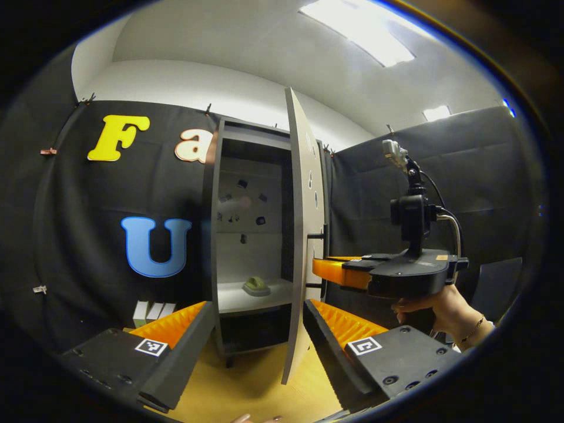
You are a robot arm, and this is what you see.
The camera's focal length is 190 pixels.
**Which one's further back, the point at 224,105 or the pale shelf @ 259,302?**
The point at 224,105.

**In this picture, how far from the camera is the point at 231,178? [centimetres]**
Approximately 81.5 cm.

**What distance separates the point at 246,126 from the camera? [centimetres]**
Approximately 56.6 cm.

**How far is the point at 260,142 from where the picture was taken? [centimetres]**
Approximately 60.4 cm.

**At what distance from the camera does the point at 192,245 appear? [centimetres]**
Approximately 80.7 cm.

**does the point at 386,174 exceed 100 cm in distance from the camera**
Yes.

